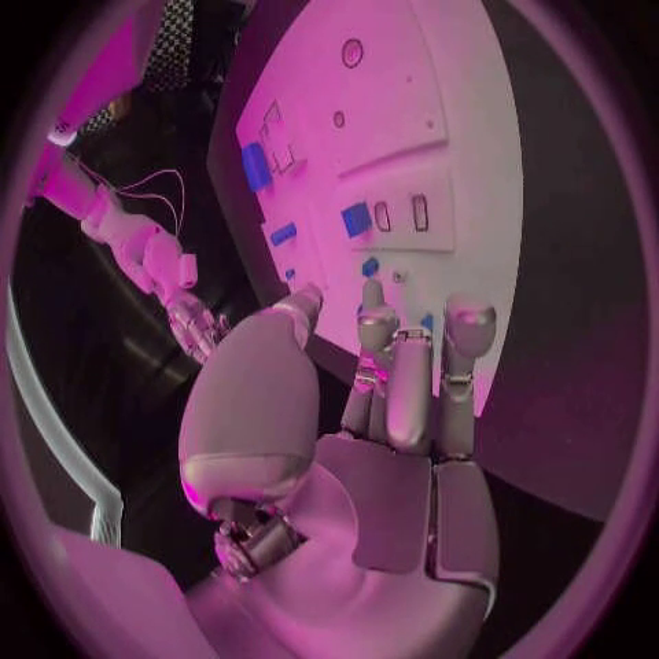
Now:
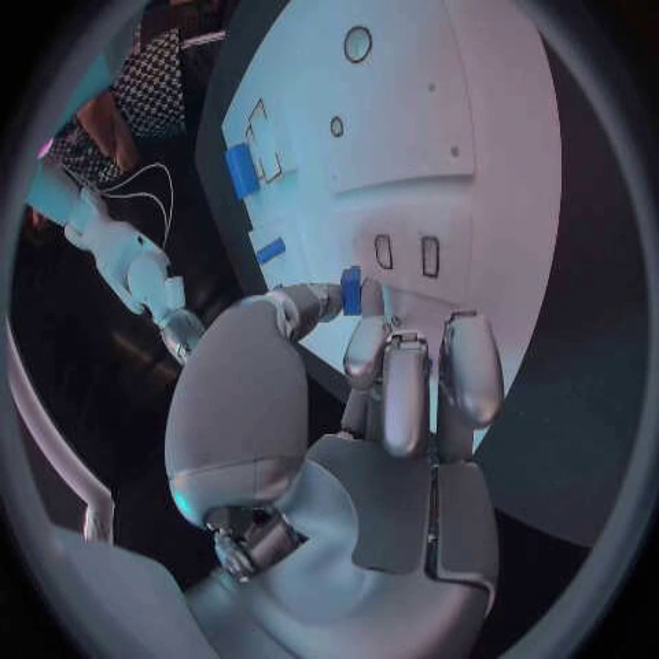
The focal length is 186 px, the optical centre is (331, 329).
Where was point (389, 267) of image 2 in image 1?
[387, 229]
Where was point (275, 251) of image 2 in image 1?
[286, 235]
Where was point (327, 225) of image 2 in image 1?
[333, 203]
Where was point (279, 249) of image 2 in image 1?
[290, 232]
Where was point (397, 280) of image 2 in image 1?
[395, 240]
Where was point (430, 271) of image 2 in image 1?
[421, 226]
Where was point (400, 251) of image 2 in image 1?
[395, 214]
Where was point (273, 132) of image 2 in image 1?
[286, 127]
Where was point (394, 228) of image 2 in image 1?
[389, 195]
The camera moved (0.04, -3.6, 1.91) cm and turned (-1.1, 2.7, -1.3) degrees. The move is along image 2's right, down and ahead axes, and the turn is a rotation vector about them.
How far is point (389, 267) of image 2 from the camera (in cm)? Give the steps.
In image 1: (387, 229)
Lens distortion: too large to triangulate
Depth: about 13.9 cm
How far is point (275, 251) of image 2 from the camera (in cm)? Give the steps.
In image 1: (286, 235)
Lens distortion: too large to triangulate
Depth: about 21.9 cm
